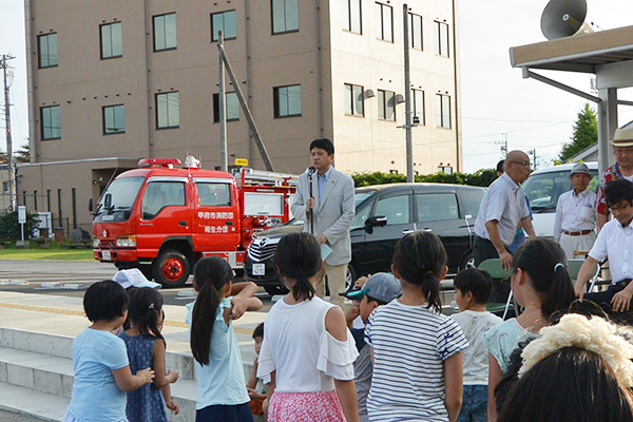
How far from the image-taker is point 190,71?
34.2 metres

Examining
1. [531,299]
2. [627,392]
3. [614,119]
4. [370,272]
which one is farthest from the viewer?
[370,272]

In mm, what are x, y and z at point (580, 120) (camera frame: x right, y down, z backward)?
(27862, -9510, -78938)

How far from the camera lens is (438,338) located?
3.13m

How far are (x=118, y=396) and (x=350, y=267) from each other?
7454 millimetres

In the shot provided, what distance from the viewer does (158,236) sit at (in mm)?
15781

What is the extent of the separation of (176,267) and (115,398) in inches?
471

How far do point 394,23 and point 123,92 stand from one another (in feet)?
43.6

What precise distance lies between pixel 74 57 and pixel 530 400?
39.6 meters

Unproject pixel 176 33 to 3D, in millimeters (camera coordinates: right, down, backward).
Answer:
(-6488, -8250, -34750)

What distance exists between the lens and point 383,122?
109 ft

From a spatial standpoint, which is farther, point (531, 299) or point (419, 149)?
point (419, 149)

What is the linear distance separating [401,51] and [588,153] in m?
11.8

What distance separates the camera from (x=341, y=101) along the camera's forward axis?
30.9m

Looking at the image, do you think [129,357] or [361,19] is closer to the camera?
[129,357]

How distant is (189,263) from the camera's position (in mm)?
16328

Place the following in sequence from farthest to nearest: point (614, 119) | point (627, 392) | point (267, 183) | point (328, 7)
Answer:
point (328, 7), point (267, 183), point (614, 119), point (627, 392)

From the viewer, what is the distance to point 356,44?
31.8m

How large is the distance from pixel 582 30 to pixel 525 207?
1.72 m

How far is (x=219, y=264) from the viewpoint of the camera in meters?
4.26

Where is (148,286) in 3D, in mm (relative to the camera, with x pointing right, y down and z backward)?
(-1077, 483, -4793)

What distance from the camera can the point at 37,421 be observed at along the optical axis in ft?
22.8

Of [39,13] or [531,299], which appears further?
[39,13]
